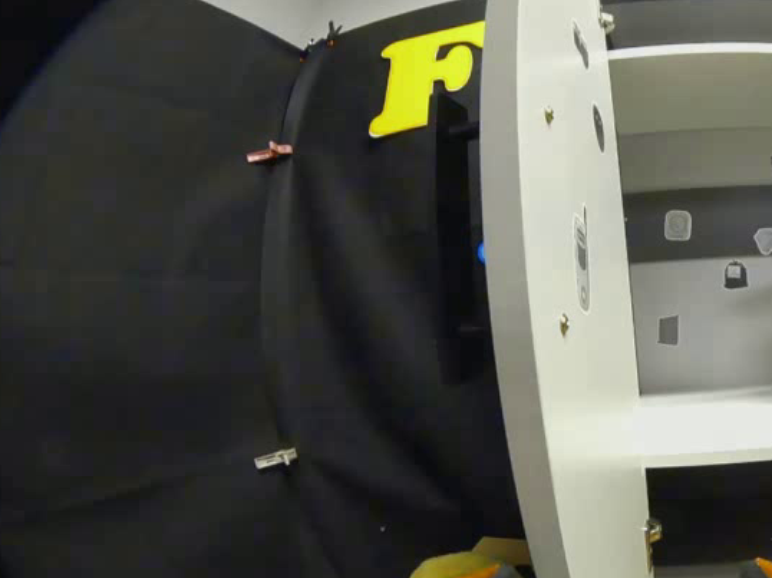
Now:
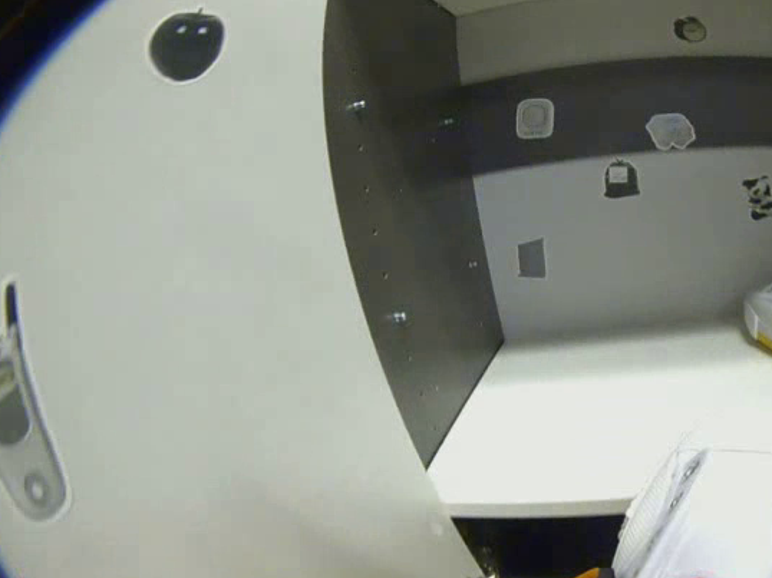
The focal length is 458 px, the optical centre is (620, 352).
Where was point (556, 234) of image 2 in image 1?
[687, 312]
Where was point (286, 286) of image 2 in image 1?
[615, 284]
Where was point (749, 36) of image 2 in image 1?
out of view
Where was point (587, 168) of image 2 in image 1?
[712, 265]
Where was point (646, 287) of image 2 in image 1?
[750, 353]
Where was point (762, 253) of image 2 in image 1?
out of view
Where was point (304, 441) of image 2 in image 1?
[617, 366]
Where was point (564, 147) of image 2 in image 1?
[696, 248]
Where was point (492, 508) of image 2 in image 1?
[674, 459]
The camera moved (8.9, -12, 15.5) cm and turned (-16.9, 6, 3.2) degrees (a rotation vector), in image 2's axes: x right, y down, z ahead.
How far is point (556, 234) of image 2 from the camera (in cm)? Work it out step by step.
Same point in image 1: (687, 312)
Lens distortion: too large to triangulate
Depth ≈ 45.4 cm
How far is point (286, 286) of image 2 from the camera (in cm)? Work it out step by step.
Same point in image 1: (615, 284)
Lens distortion: too large to triangulate
Depth ≈ 14.5 cm
